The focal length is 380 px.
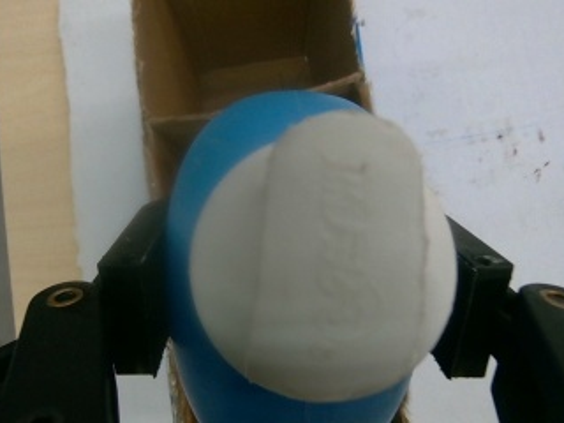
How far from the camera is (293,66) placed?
33.2 centimetres

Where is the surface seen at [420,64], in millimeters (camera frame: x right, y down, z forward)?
(116, -125, 334)

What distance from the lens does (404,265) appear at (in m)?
0.062

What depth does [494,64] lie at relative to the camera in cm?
33.3

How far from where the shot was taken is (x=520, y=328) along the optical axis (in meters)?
0.075

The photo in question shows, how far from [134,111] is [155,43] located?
6.24 inches

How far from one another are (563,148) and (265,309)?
356 millimetres

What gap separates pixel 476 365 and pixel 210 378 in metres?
0.058

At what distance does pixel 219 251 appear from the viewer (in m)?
0.066

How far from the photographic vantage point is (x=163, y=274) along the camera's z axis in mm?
83

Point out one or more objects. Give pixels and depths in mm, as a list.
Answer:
- box (245,60): 324 mm

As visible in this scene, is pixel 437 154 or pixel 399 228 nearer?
pixel 399 228

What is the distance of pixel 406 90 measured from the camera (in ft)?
1.090

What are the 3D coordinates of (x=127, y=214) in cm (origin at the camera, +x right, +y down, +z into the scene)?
(-13.9, 0.2, 33.3)

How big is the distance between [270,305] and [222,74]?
0.998 ft

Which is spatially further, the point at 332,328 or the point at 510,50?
the point at 510,50

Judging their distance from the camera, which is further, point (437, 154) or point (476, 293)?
point (437, 154)

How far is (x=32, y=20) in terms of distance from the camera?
36.3 cm
